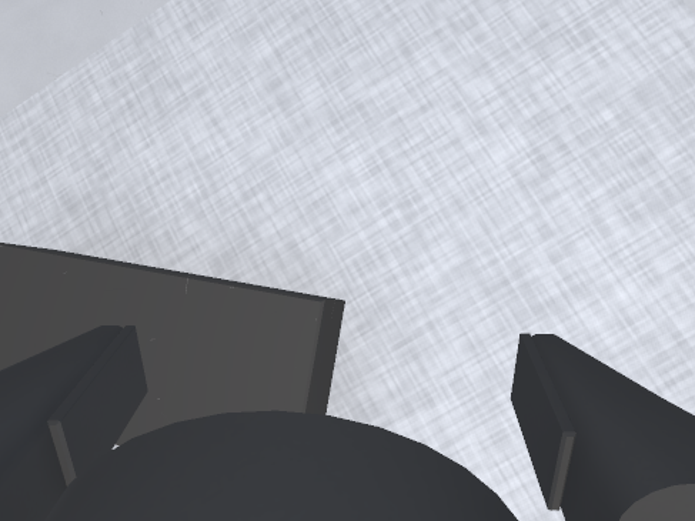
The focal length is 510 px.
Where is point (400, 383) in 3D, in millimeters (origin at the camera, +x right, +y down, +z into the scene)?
(18, 41, 173)

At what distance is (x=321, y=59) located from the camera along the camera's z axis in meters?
0.189

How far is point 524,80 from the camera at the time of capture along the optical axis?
171 mm

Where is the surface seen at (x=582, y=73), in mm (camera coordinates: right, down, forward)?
(80, -63, 166)

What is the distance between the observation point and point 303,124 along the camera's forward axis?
189mm

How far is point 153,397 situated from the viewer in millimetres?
163

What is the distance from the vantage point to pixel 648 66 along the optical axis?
162 millimetres

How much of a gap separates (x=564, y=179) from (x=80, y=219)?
18.2 cm

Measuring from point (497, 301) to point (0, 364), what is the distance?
16.5 cm

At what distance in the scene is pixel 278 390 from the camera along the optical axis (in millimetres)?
154

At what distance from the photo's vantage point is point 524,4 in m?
0.173

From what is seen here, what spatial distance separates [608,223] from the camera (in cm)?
16.1

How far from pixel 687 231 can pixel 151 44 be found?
0.208 metres

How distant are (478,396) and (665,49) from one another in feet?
0.425

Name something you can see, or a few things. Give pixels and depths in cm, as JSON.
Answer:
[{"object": "box", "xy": [177, 329], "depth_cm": 16.3}]
